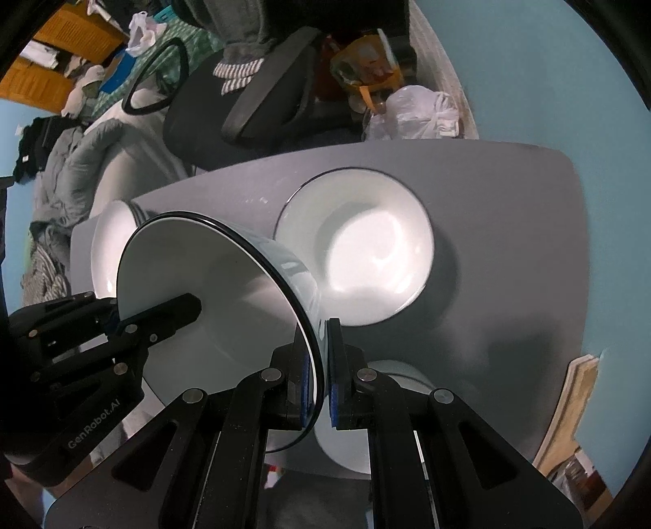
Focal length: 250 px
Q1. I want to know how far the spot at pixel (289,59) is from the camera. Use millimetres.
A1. approx. 299 mm

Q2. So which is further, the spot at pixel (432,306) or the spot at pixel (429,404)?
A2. the spot at pixel (432,306)

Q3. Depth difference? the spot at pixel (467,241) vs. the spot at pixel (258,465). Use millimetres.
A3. approx. 149 mm

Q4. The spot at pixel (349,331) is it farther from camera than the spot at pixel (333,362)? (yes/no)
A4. yes

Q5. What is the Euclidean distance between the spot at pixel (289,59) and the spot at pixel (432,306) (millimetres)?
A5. approx. 404 mm

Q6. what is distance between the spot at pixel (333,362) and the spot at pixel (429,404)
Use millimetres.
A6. approx. 37 mm

